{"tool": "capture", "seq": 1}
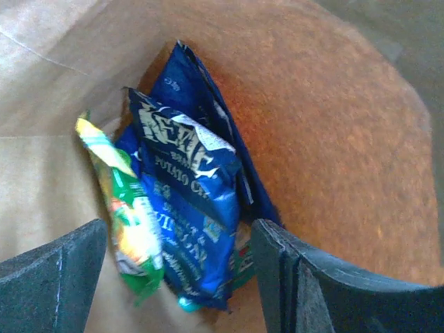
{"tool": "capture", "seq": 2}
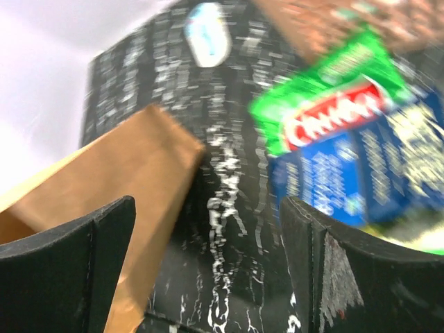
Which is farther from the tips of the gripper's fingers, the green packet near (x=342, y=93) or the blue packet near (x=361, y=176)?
The green packet.
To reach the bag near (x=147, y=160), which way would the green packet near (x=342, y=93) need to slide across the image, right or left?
Left.
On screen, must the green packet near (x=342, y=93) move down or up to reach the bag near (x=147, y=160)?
Down.
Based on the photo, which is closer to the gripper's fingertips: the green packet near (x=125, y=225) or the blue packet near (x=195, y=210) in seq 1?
The blue packet.
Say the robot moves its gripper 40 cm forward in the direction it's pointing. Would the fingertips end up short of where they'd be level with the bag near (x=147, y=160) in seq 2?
No.
